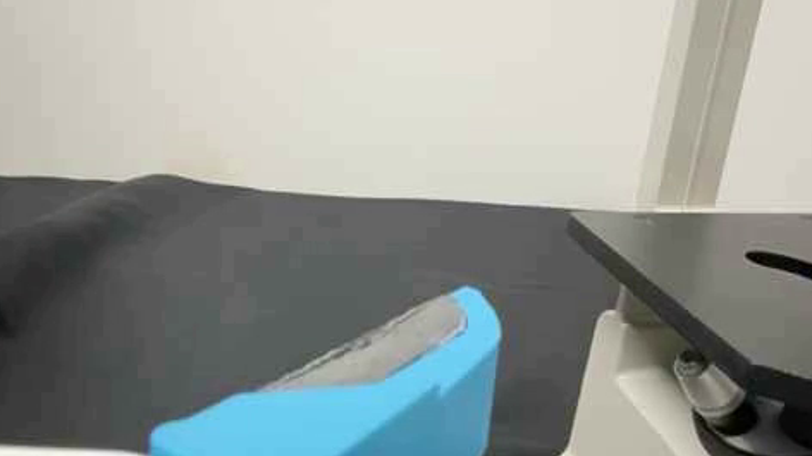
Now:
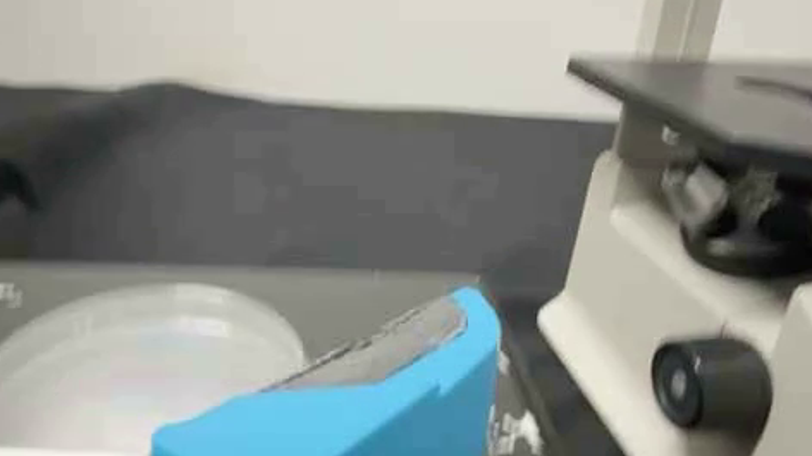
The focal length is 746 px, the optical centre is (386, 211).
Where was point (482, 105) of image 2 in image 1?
[477, 197]
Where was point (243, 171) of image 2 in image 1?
[230, 282]
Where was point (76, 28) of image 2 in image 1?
[66, 120]
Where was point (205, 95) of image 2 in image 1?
[195, 189]
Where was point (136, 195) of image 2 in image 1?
[117, 315]
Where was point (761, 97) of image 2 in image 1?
[776, 285]
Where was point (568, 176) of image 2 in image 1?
[566, 284]
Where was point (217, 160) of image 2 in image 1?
[204, 269]
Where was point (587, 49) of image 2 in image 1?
[582, 142]
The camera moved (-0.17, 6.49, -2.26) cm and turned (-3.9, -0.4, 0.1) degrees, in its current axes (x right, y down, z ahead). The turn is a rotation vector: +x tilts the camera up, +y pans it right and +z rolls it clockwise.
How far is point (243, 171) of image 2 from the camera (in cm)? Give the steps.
In image 1: (230, 282)
Lens distortion: small
Corrected for the turn = (230, 282) rotated by (3.9, 0.4, -0.1) degrees = (236, 231)
Parallax in y = 231 - 171 = 60 px
Pixels from centre = 231 - 211 = 20 px
Depth = (focal length * move down - pixels from centre * move ahead) / parallax = (746 * 6.49 - 20 * (-2.26)) / 60 = (4841.54 - (-45.2)) / 60 = 4886.74 / 60 = 81.4 cm
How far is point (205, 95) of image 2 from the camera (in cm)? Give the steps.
In image 1: (195, 189)
Lens distortion: small
Corrected for the turn = (195, 189) rotated by (3.9, 0.4, -0.1) degrees = (200, 138)
Parallax in y = 138 - 95 = 43 px
Pixels from centre = 138 - 211 = -73 px
Depth = (focal length * move down - pixels from centre * move ahead) / parallax = (746 * 6.49 - (-73) * (-2.26)) / 43 = (4841.54 - 164.98) / 43 = 4676.56 / 43 = 108.8 cm
